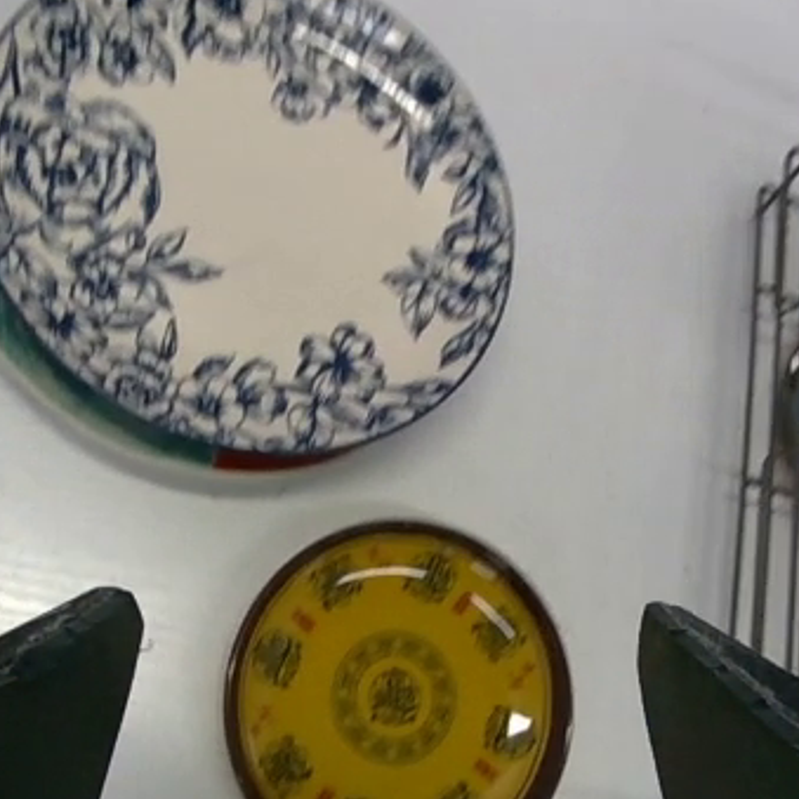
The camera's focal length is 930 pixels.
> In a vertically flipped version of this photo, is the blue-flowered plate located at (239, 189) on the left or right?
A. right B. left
B
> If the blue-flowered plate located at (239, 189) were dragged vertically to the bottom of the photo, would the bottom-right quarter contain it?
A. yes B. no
B
